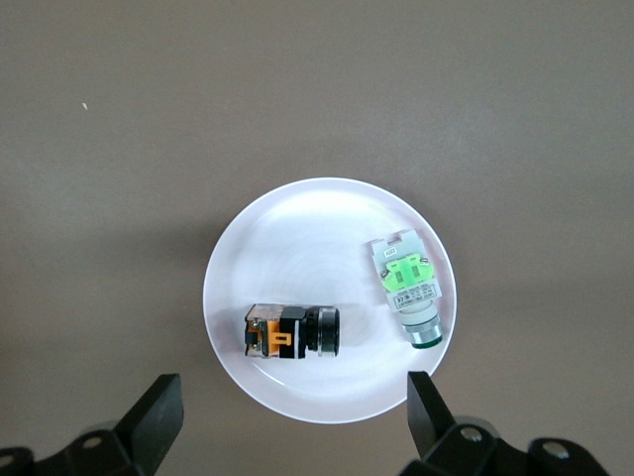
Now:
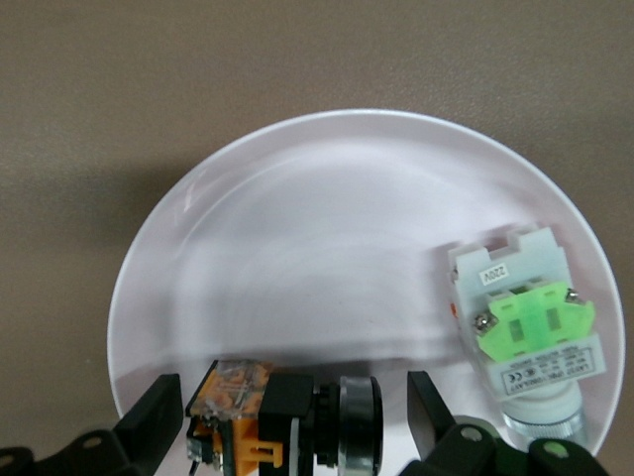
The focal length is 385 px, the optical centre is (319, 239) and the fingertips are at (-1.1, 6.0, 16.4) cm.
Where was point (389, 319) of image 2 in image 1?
[345, 281]
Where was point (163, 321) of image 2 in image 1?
[228, 286]
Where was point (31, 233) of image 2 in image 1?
[154, 256]
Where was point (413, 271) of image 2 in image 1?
[356, 254]
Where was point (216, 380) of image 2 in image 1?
[256, 310]
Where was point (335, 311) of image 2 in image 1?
[317, 277]
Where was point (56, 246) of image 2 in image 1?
[167, 260]
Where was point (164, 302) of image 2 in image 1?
[228, 277]
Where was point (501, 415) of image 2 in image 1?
[402, 327]
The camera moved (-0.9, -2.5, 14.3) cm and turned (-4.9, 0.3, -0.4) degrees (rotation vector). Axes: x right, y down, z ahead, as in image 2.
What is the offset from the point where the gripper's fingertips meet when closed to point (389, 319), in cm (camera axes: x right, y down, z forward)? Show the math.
Match in image 1: (345, 281)
Lens distortion: small
Without the rotation = (345, 281) rotated by (4.9, -0.3, 0.4) degrees = (343, 248)
Disparity in y = 248 - 319 = -71 px
Pixels from centre = 248 - 239 = 9 px
Depth = (focal length * move down - pixels from centre * move ahead) / disparity = (385 * (-2.5) - 9 * 14.3) / (-71) = (-962.5 - 128.7) / (-71) = -1091.2 / (-71) = 15.4 cm
Right of the camera = (x - centre x) * depth / focal length = (389 - 319) * 15.4 / 385 = 2.8 cm
Down from the camera = (y - centre y) * depth / focal length = (319 - 239) * 15.4 / 385 = 3.2 cm
Offset = (right, down, depth) - fingertips = (2.8, 3.2, 15.4) - (-1.1, 6.0, 16.4) = (3.9, -2.8, -1.0) cm
Would closing now pinch that exact spot? no
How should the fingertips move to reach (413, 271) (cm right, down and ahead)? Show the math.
Match in image 1: (356, 254)
Lens distortion: small
Without the rotation = (356, 254) rotated by (4.9, -0.3, 0.4) degrees = (354, 221)
Disparity in x = 354 - 413 = -59 px
Pixels from centre = 354 - 319 = 35 px
Depth = (focal length * move right - pixels from centre * move ahead) / disparity = (385 * (-0.9) - 35 * 14.3) / (-59) = (-346.5 - 500.5) / (-59) = -847 / (-59) = 14.4 cm
Right of the camera = (x - centre x) * depth / focal length = (413 - 319) * 14.4 / 385 = 3.5 cm
Down from the camera = (y - centre y) * depth / focal length = (271 - 239) * 14.4 / 385 = 1.2 cm
Offset = (right, down, depth) - fingertips = (3.5, 1.2, 14.4) - (-1.1, 6.0, 16.4) = (4.6, -4.8, -2.0) cm
Would closing now pinch that exact spot? no
